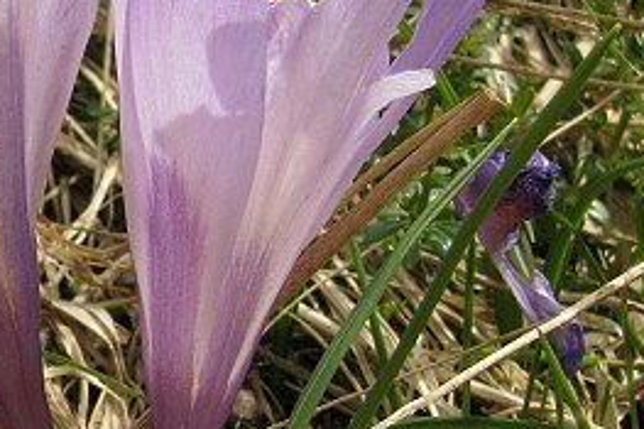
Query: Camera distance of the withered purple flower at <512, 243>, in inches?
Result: 11.5
